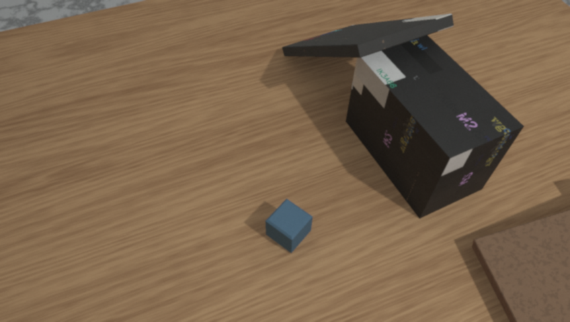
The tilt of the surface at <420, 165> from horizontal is 90°.
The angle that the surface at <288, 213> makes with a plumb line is 90°.
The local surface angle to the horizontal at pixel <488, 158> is 90°.
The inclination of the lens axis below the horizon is 54°.
